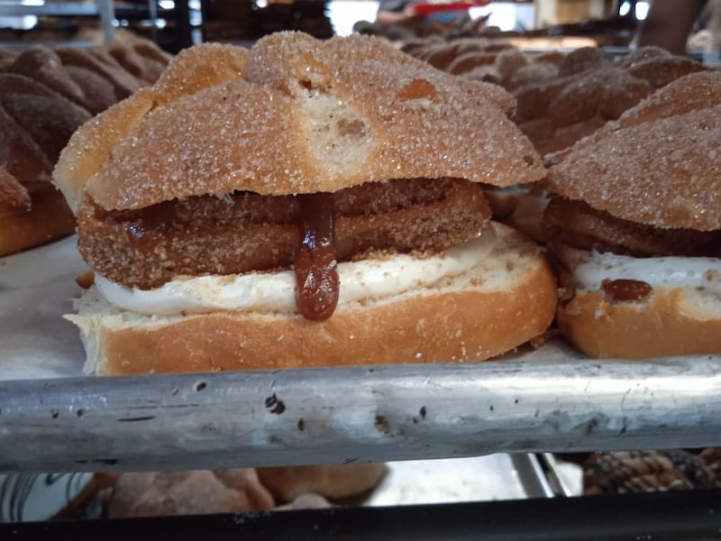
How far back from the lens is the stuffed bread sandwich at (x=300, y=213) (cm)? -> The camera is 25.8 centimeters from the stuffed bread sandwich at (x=300, y=213).
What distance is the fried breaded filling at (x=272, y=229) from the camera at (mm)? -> Its depth is about 257 millimeters.
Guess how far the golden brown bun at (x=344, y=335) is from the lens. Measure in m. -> 0.251 meters, roughly.
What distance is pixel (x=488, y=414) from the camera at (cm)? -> That's 20.8 centimeters.
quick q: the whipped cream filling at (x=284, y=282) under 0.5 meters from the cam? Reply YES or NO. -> YES.
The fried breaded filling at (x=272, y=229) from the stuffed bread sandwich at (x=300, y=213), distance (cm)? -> Roughly 0.8 centimeters in a straight line.
